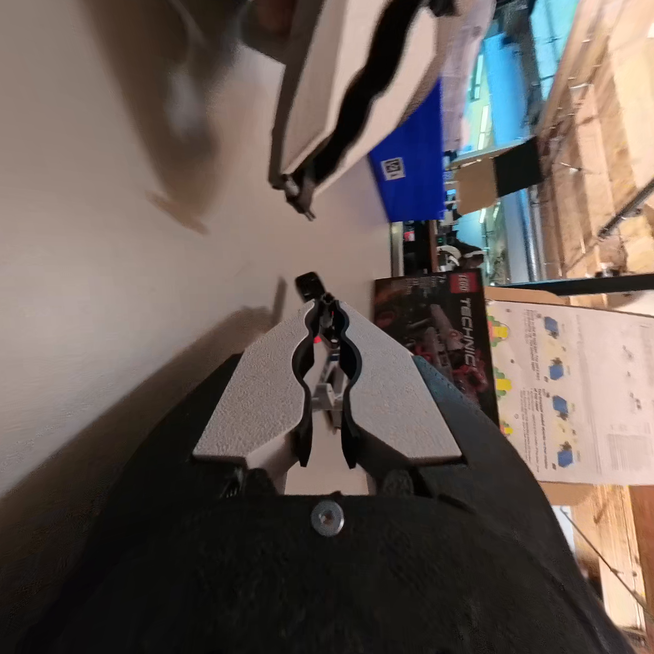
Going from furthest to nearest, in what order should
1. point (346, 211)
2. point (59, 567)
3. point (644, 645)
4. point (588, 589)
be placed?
1. point (644, 645)
2. point (346, 211)
3. point (59, 567)
4. point (588, 589)

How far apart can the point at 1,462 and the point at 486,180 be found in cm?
224.2

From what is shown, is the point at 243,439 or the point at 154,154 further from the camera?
the point at 154,154

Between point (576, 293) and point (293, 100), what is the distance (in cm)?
96.0

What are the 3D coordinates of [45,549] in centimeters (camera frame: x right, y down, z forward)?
(-6.9, 5.4, 6.7)

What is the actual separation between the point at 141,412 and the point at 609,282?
1026mm

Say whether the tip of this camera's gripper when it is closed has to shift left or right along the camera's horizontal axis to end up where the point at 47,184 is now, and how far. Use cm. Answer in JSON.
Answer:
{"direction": "left", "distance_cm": 7.2}

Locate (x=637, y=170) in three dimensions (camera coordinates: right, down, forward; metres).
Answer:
(4.073, -2.053, 3.599)

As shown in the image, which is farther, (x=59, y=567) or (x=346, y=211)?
(x=346, y=211)

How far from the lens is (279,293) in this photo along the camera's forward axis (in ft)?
0.556

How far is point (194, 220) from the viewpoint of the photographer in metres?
0.113

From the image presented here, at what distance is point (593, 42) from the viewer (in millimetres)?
4223

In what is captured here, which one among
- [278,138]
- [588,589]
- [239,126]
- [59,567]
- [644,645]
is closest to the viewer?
[588,589]

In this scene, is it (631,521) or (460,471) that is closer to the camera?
(460,471)

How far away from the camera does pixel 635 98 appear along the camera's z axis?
3.724 meters

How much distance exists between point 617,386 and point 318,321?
0.607 meters

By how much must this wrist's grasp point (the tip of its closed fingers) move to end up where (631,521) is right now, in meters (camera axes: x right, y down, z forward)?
(4.317, 2.775, 3.739)

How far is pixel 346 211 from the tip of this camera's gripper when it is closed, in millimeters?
187

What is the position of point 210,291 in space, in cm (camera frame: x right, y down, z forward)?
(-5.1, -1.6, 11.9)

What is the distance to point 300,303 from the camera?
0.193 metres

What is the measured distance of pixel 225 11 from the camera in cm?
13.8

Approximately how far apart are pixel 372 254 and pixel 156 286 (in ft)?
1.123

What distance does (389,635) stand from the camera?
38mm

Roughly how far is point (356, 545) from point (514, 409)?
0.497 meters

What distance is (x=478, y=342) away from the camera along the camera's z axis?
0.327m

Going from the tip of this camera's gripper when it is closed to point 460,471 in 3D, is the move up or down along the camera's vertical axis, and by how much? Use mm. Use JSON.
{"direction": "down", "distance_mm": 46}

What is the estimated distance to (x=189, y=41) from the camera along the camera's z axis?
0.382 ft
